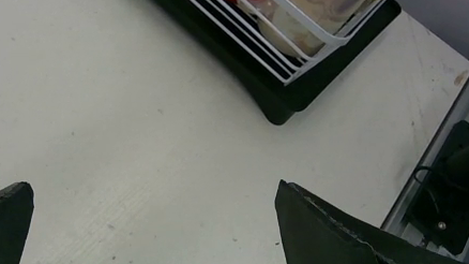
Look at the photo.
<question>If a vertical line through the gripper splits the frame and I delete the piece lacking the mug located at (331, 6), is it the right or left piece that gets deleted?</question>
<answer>left</answer>
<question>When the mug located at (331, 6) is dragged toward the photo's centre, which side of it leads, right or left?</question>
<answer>left</answer>
